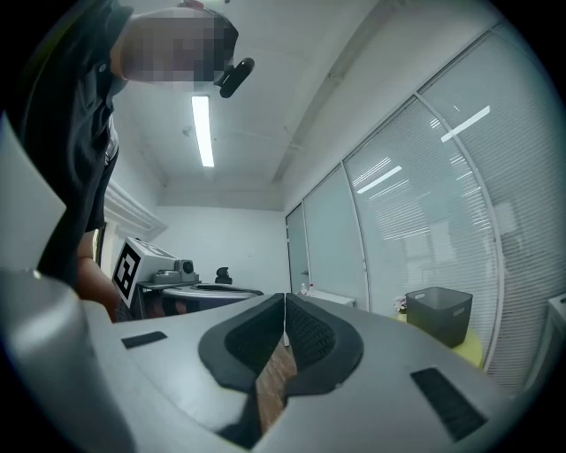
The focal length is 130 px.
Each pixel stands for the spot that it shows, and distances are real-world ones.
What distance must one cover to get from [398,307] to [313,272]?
145.6 cm

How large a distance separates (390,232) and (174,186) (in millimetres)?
4056

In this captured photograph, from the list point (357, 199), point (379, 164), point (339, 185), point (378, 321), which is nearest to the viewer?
point (378, 321)

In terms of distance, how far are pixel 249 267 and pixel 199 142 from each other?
2443mm

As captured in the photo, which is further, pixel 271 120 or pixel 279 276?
pixel 279 276

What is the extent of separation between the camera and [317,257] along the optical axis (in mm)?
2005

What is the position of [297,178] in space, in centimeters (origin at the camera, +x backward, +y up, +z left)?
(-271.3, 102.5, -29.9)

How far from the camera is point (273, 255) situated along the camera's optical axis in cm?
300.3

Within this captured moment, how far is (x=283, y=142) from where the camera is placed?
2.301 m

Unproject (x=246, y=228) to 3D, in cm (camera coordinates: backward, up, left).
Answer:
(-296.4, -3.7, 83.5)

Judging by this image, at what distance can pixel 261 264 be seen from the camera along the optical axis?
2863 mm

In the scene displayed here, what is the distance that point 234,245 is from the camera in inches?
109.84

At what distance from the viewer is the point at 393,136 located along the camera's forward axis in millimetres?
861

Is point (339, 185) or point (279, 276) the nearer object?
point (339, 185)

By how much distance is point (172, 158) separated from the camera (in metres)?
2.189

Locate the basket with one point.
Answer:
(438, 314)

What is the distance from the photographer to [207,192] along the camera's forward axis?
2877mm

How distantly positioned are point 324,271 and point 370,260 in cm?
76.5
